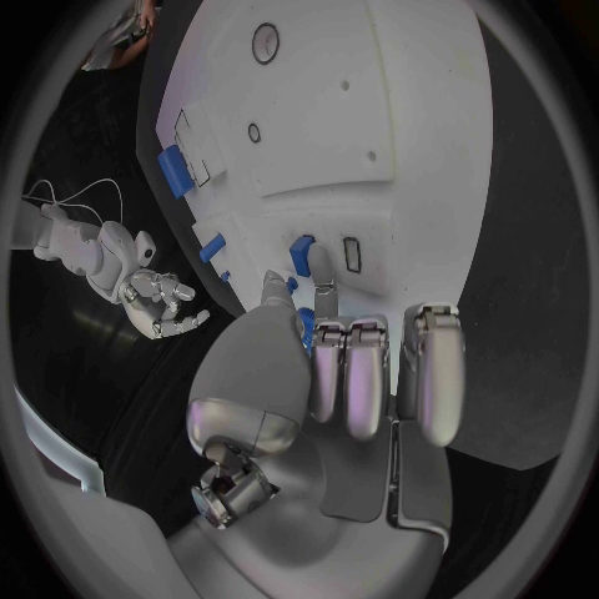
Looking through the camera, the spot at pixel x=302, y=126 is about 7 cm away.
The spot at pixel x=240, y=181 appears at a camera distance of 14 cm.
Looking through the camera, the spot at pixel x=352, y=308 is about 16 cm away.
